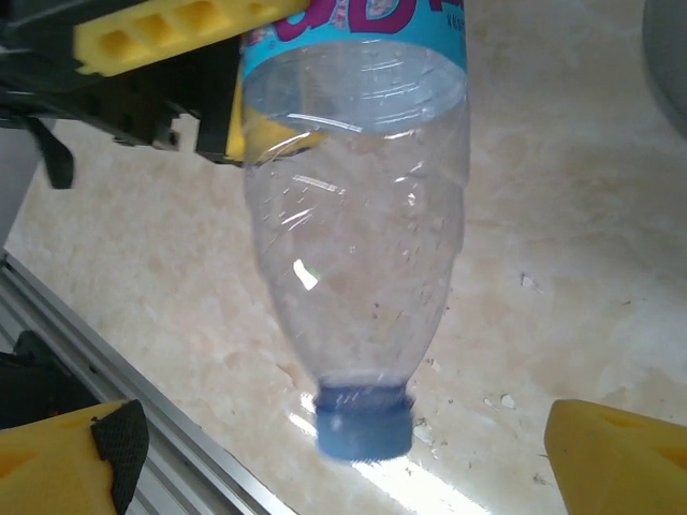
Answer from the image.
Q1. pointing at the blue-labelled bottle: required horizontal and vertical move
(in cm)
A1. 0.3 centimeters to the right, 5.9 centimeters up.

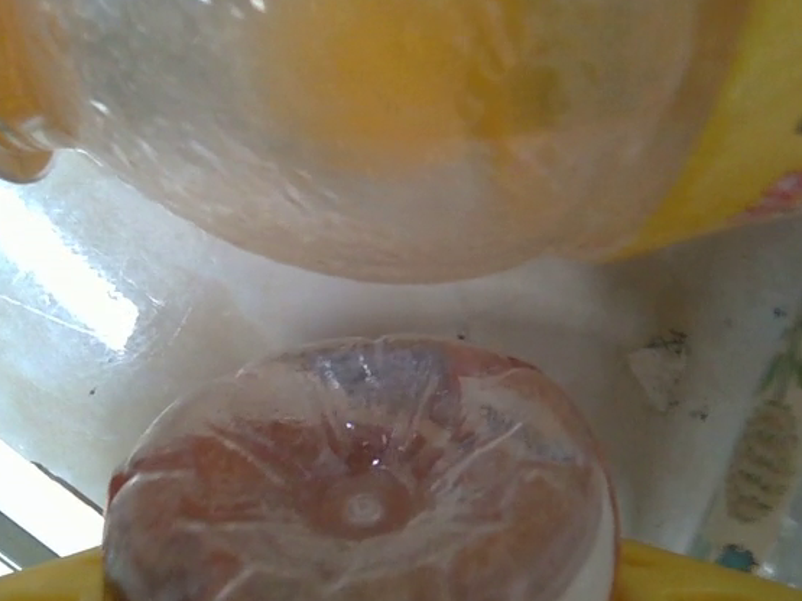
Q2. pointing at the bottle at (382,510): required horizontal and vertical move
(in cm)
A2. 0.0 centimeters to the right, 2.7 centimeters up.

